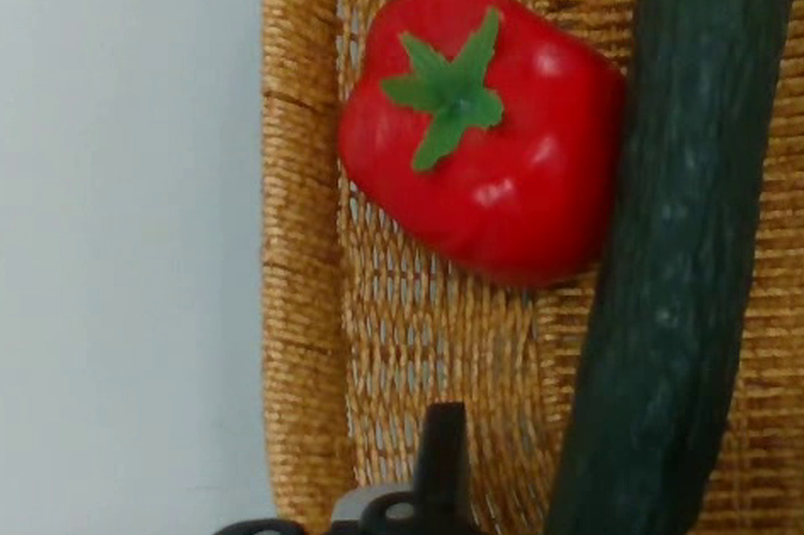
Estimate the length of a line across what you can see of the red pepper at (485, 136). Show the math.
Physical size ≈ 6.2 cm
Edge pixels: (424, 242), (551, 25)
Size in pixels = sqrt((551 - 424)^2 + (242 - 25)^2) = 251 px
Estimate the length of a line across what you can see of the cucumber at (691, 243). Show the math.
Physical size ≈ 3.1 cm
Edge pixels: (612, 230), (753, 254)
Size in pixels = sqrt((753 - 612)^2 + (254 - 230)^2) = 143 px
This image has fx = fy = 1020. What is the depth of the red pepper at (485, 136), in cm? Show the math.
Depth = focal length * physical size / size in pixels = 1020 * 6.2 / 251 = 25.2 cm
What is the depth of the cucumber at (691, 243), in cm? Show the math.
Depth = focal length * physical size / size in pixels = 1020 * 3.1 / 143 = 22.1 cm
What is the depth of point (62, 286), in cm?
40.0
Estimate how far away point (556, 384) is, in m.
0.300
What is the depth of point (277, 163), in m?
0.277
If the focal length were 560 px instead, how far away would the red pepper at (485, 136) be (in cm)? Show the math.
Depth = focal length * physical size / size in pixels = 560 * 6.2 / 251 = 13.8 cm
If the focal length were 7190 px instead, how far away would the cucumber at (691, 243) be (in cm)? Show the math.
Depth = focal length * physical size / size in pixels = 7190 * 3.1 / 143 = 155.9 cm
